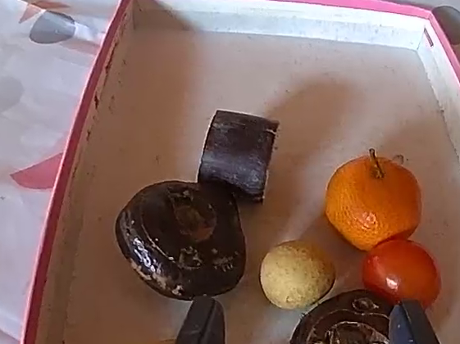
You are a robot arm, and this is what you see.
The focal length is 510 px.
Which horizontal direction should the tomato at 397,268 be moved so that it is in the centre of the image, not off to one side?

Left.

Is the small orange at 374,197 less wide than 6 cm? Yes or no?

Yes.

Moving the tomato at 397,268 toward the small orange at 374,197: up or down, as seen in the picture?

Up.

